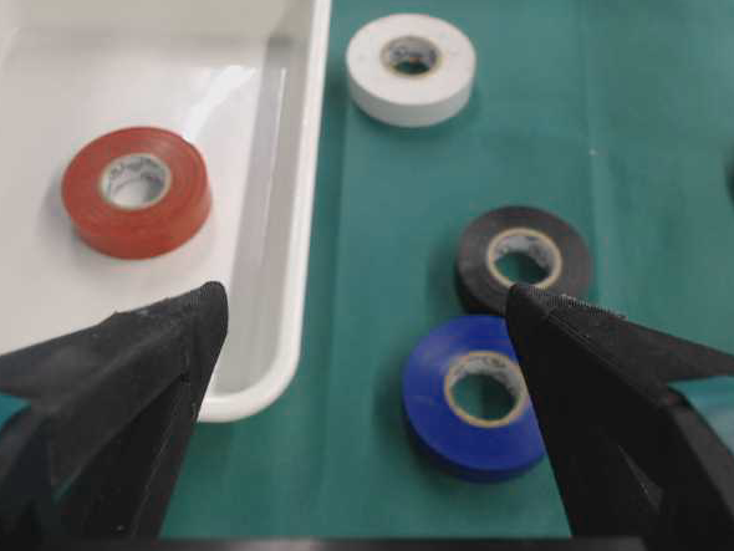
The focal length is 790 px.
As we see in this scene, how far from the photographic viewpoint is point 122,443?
0.134 meters

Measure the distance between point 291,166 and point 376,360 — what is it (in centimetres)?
10.9

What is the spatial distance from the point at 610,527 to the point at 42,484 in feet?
0.271

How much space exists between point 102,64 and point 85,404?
0.427 meters

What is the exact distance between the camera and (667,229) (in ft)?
1.407

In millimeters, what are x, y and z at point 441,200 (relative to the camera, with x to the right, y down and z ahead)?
(41, -41, 435)

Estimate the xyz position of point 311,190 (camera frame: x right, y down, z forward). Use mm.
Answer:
(-27, -41, 388)

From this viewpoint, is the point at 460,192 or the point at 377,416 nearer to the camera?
the point at 377,416

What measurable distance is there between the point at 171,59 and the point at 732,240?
342 millimetres

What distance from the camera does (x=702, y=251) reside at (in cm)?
42.2

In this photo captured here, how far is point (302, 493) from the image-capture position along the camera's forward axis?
1.146ft

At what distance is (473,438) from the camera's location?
34.3 cm

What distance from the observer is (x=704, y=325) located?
0.398 m

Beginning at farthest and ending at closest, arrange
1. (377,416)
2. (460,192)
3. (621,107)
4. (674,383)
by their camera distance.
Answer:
(621,107) > (460,192) > (377,416) > (674,383)

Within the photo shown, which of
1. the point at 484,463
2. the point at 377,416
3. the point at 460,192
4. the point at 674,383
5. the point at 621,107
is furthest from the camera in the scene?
the point at 621,107

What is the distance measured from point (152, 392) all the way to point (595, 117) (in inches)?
15.81

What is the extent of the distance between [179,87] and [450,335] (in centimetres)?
23.1

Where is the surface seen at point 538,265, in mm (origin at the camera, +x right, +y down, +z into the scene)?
(88, -5, 410)

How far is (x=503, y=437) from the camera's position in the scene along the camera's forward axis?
343 millimetres

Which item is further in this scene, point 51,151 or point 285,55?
point 285,55

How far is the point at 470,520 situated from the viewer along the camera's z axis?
0.345m

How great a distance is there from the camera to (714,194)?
442mm

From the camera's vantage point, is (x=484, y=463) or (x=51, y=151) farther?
(x=51, y=151)
